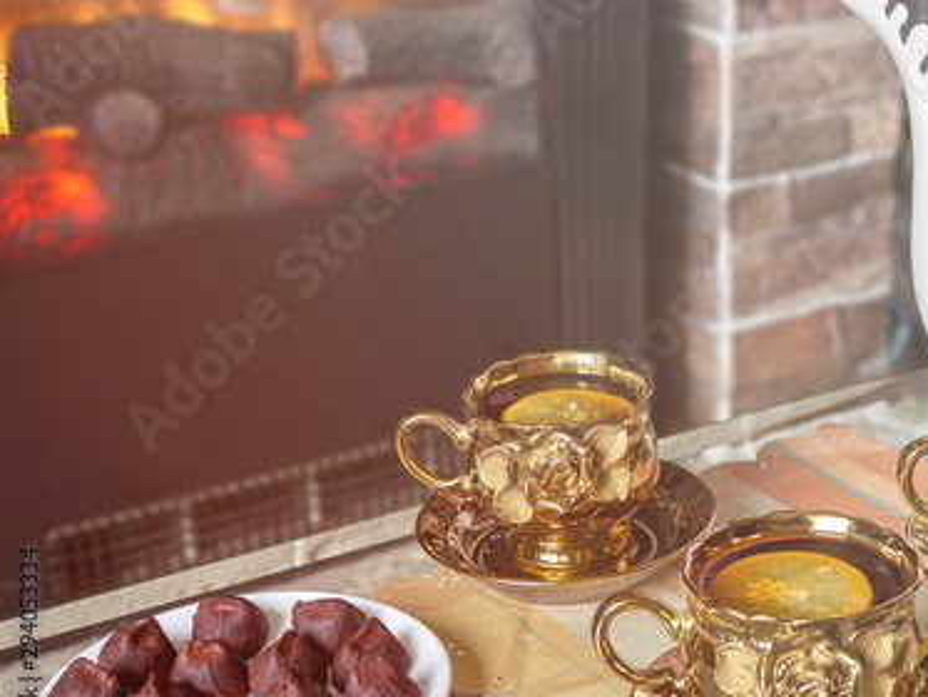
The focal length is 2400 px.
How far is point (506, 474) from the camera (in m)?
1.034
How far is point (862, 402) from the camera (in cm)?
131.0
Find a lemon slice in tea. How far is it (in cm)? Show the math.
Pixel: (792, 586)
Endpoints: (710, 583), (872, 588)
Size in the image = √((872 − 710)² + (588 − 583)²) = 162 px
Actual size ≈ 6.2 cm
Depth = focal length × actual size ÷ size in the image = 2400 × 6.2 ÷ 162 = 91.9 cm
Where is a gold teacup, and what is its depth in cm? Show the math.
Pixel: (789, 643)
Endpoints: (595, 618), (919, 660)
Size in the image = √((919 − 595)² + (660 − 618)²) = 327 px
Actual size ≈ 12.2 cm
Depth = focal length × actual size ÷ size in the image = 2400 × 12.2 ÷ 327 = 89.5 cm
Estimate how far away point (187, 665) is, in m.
0.954
